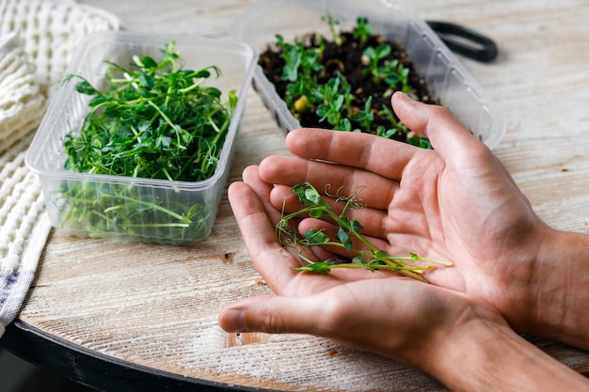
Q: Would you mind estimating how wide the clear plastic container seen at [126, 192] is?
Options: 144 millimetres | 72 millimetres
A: 144 millimetres
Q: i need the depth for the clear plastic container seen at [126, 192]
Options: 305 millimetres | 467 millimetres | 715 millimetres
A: 715 millimetres
